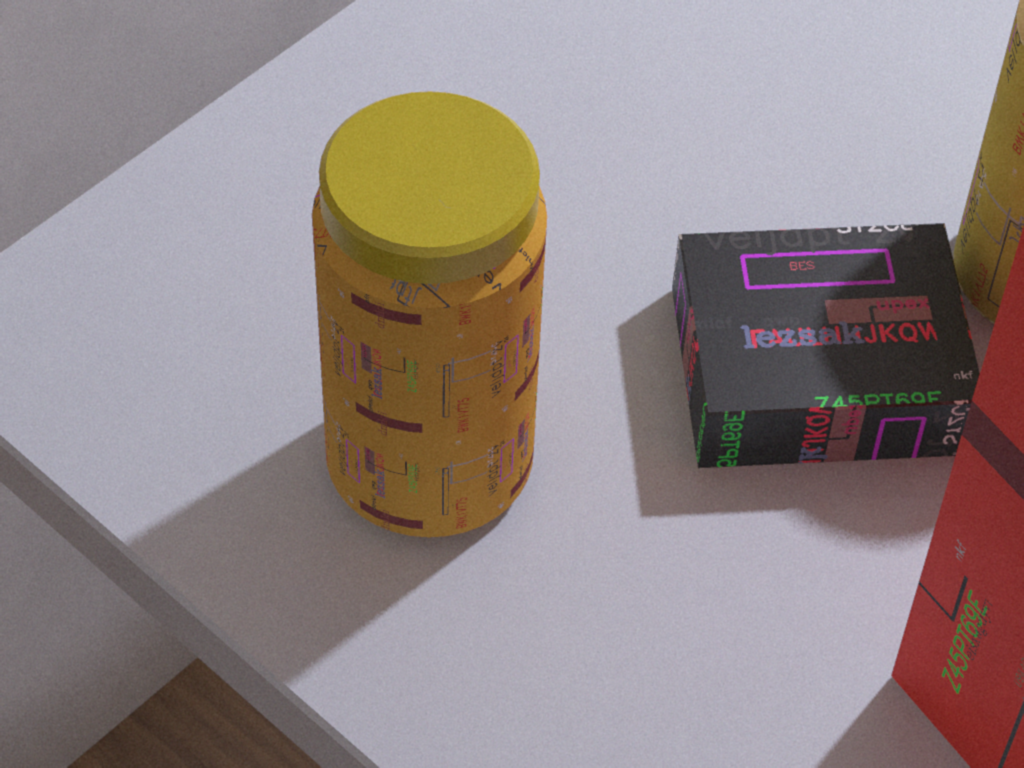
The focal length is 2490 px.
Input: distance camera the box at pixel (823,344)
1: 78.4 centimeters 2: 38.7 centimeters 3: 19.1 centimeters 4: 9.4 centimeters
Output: 1
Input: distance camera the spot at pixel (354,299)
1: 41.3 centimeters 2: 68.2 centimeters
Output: 2
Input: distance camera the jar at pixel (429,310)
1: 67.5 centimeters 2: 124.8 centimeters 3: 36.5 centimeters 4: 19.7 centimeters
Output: 1
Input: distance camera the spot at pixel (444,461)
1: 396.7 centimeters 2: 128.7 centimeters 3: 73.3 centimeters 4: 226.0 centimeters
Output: 3
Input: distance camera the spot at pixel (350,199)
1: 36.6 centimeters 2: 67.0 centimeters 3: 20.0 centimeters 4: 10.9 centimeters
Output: 2
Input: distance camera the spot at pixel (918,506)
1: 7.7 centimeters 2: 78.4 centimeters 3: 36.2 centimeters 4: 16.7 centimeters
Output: 2
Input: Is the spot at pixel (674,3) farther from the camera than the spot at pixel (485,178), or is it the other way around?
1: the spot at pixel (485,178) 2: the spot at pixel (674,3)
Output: 2
